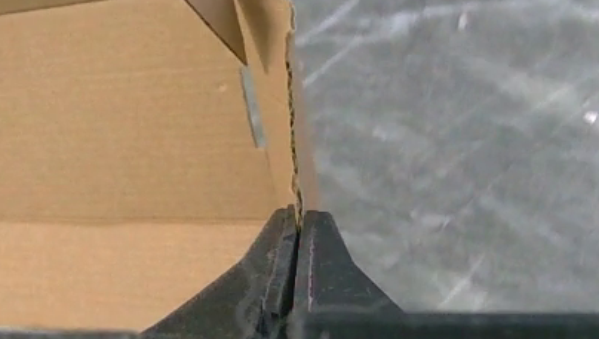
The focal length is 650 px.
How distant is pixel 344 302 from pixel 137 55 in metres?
0.171

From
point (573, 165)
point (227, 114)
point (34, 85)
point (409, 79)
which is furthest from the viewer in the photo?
point (409, 79)

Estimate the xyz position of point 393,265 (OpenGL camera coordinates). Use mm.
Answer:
(41, -41, -277)

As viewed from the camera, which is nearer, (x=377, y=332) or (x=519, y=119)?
(x=377, y=332)

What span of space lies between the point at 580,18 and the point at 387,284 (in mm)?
157

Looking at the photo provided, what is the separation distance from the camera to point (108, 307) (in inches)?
10.65

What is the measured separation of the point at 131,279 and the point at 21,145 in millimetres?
71

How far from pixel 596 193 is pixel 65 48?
0.223 metres

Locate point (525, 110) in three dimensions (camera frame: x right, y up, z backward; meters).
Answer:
(0.104, 0.027, -0.289)

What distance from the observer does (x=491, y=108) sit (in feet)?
0.961

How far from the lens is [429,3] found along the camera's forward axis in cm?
32.0

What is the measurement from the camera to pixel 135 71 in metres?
0.239

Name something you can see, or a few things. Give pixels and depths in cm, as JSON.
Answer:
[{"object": "paper box", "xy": [61, 120], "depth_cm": 25.7}]

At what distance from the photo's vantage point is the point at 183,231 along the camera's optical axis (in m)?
0.257

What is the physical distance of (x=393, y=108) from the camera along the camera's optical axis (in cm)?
30.4

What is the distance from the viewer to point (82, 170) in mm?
262

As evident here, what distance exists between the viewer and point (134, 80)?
0.788 ft

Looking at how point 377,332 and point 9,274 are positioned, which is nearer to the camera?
point 377,332
